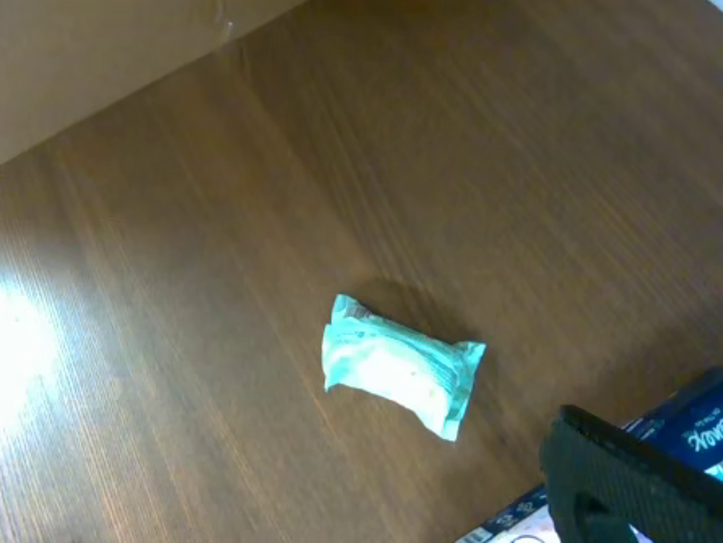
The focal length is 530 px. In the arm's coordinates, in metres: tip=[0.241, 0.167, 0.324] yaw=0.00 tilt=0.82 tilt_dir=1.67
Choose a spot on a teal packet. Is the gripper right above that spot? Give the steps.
Teal packet: at (387, 361)
Spot straight below the gripper: (328, 447)
Error right in the picture ≈ 0.045 m
Error up in the picture ≈ 0.060 m
Picture right, in the arm's axes = (cos(yaw), sin(yaw)) = (cos(0.00), sin(0.00)) = (1.000, 0.000)
Picture up, in the arm's axes = (-sin(yaw), cos(yaw)) = (0.000, 1.000)
Move = error right × picture right + error up × picture up = 0.045 × (1.000, 0.000) + 0.060 × (0.000, 1.000) = (0.045, 0.060) m
Goal = tip + move = (0.241, 0.167) + (0.045, 0.060) = (0.286, 0.227) m
Length of the move = √(0.045² + 0.060²) = 0.075 m
Lined up (within 0.02 m)? 0.075 ≥ 0.02, so no
